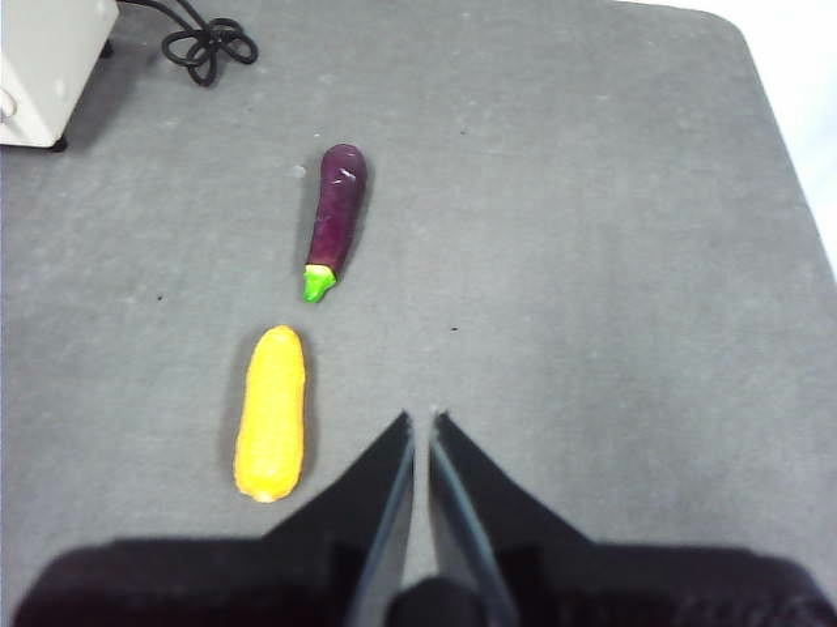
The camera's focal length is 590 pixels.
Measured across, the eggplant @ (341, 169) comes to 3.4 centimeters.
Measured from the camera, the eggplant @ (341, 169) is 53.0 centimeters away.
